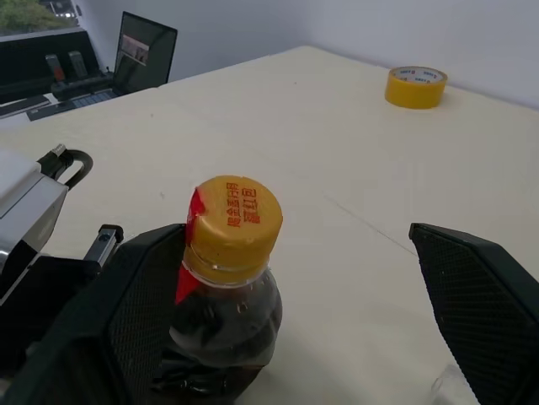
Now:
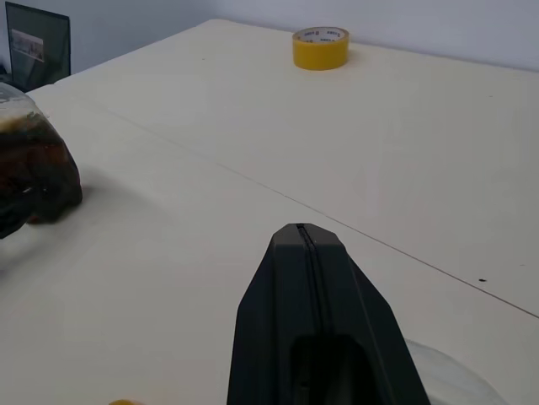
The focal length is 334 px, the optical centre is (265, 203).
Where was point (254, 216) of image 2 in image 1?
[343, 243]
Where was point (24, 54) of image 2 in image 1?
[130, 57]
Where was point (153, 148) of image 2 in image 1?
[246, 160]
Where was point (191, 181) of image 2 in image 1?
[282, 199]
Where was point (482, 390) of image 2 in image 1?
out of view
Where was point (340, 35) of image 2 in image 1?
[437, 77]
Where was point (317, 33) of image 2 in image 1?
[413, 72]
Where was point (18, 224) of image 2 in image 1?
moved
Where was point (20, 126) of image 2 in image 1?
moved
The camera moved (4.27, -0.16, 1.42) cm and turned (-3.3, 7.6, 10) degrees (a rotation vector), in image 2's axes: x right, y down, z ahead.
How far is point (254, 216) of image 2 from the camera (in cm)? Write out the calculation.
Match in image 1: (343, 243)
Lens distortion: small
With the camera's turn undone = (343, 243) rotated by (3.3, -7.6, -10) degrees = (301, 213)
Shift in x = 301 − 254 = 47 px
Pixels from centre = 301 − 265 = 36 px
Depth = (focal length × move right − pixels from centre × move ahead) ÷ shift = (334 × 4.27 − 36 × 1.42) ÷ 47 = (1426.18 − 51.12) ÷ 47 = 1375.06 ÷ 47 = 29.3 cm
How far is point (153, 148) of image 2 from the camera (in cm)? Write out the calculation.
Match in image 1: (246, 160)
Lens distortion: small
With the camera's turn undone = (246, 160) rotated by (3.3, -7.6, -10) degrees = (192, 147)
Shift in x = 192 − 153 = 39 px
Pixels from centre = 192 − 265 = -73 px
Depth = (focal length × move right − pixels from centre × move ahead) ÷ shift = (334 × 4.27 − (-73) × 1.42) ÷ 39 = (1426.18 − (-103.66)) ÷ 39 = 1529.84 ÷ 39 = 39.2 cm
